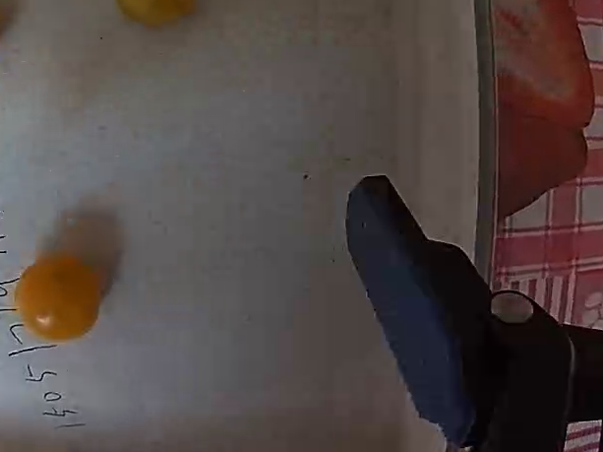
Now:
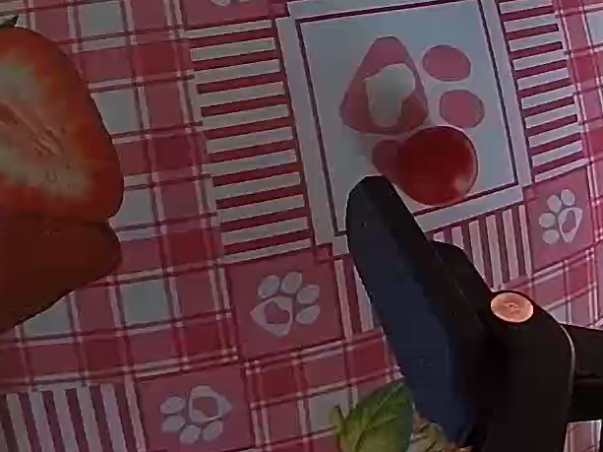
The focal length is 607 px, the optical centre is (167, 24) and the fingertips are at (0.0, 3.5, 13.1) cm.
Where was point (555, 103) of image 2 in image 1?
out of view
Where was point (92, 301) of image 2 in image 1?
[564, 199]
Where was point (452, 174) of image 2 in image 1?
out of view
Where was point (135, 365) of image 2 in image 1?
[579, 260]
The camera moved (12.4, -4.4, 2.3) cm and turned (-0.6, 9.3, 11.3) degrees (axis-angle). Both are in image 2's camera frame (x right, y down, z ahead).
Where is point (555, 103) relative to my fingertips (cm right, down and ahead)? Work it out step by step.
In image 1: out of view, so can't triangulate
Estimated depth: about 17.2 cm
Right of the camera: about 13.0 cm
Down from the camera: about 2.6 cm
Offset = (right, down, depth) - fingertips = (13.0, 2.6, 17.2) - (0.0, 3.5, 13.1) = (13.0, -0.9, 4.1) cm
Would closing now pinch that exact spot? no
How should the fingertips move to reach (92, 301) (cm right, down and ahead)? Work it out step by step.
In image 1: (564, 199)
Lens distortion: too large to triangulate
Estimated depth: about 14.9 cm
Right of the camera: about -2.0 cm
Down from the camera: about 7.4 cm
Offset = (right, down, depth) - fingertips = (-2.0, 7.4, 14.9) - (0.0, 3.5, 13.1) = (-2.0, 3.9, 1.8) cm
Would closing now pinch that exact spot? no
